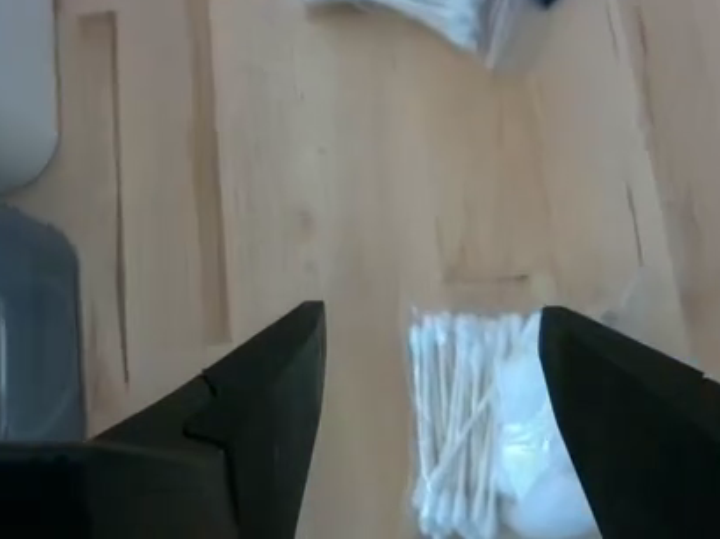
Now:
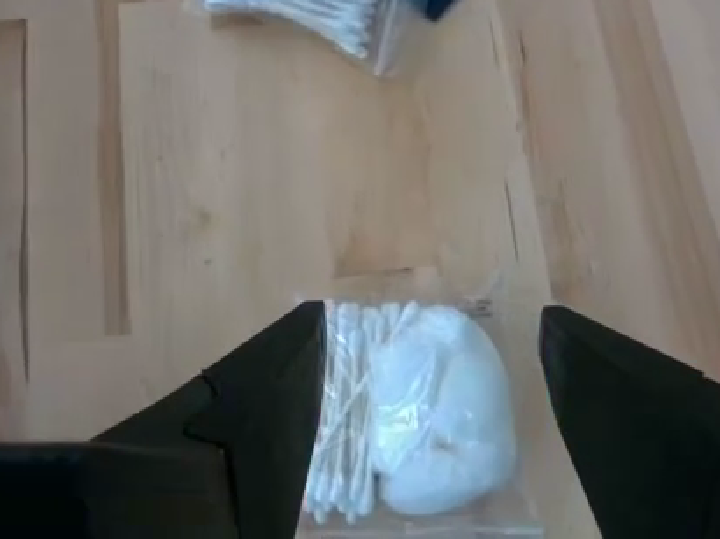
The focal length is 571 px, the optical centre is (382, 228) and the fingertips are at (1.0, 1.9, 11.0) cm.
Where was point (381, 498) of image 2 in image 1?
[505, 522]
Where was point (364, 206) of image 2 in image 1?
[473, 208]
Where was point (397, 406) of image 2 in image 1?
[525, 427]
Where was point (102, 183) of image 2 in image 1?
[198, 184]
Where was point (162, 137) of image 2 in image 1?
[259, 136]
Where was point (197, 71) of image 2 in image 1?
[295, 65]
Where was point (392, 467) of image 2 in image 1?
[520, 492]
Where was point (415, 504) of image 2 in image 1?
[543, 530]
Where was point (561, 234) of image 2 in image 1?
[689, 240]
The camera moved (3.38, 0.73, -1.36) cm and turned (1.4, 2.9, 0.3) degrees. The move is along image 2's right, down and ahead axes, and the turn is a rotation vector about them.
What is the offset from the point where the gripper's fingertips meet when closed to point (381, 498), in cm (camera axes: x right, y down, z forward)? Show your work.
Same point in image 1: (505, 522)
Lens distortion: small
Without the rotation = (505, 522) rotated by (-1.4, -2.9, -0.3) degrees = (478, 536)
Disparity in x = 478 - 381 = 97 px
Pixels from centre = 478 - 382 = 96 px
Depth = (focal length * move right - pixels from centre * move ahead) / disparity = (571 * 3.38 - 96 * (-1.36)) / 97 = (1929.98 - (-130.56)) / 97 = 2060.54 / 97 = 21.2 cm
Right of the camera = (x - centre x) * depth / focal length = (381 - 382) * 21.2 / 571 = 0.0 cm
Down from the camera = (y - centre y) * depth / focal length = (498 - 228) * 21.2 / 571 = 10.0 cm
From the fingertips = (right, down, depth) - fingertips = (0.0, 10.0, 21.2) - (1.0, 1.9, 11.0) = (-1.0, 8.1, 10.2) cm
If I closed now, would that point be between the fingertips? no
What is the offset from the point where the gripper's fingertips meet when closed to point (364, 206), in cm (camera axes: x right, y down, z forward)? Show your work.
Same point in image 1: (473, 208)
Lens distortion: small
Without the rotation = (473, 208) rotated by (-1.4, -2.9, -0.3) degrees = (443, 222)
Disparity in x = 443 - 364 = 79 px
Pixels from centre = 443 - 382 = 61 px
Depth = (focal length * move right - pixels from centre * move ahead) / disparity = (571 * 3.38 - 61 * (-1.36)) / 79 = (1929.98 - (-82.96)) / 79 = 2012.94 / 79 = 25.5 cm
Right of the camera = (x - centre x) * depth / focal length = (364 - 382) * 25.5 / 571 = -0.8 cm
Down from the camera = (y - centre y) * depth / focal length = (206 - 228) * 25.5 / 571 = -1.0 cm
From the fingertips = (right, down, depth) - fingertips = (-0.8, -1.0, 25.5) - (1.0, 1.9, 11.0) = (-1.8, -2.9, 14.5) cm
If I closed now, would that point be between the fingertips? no
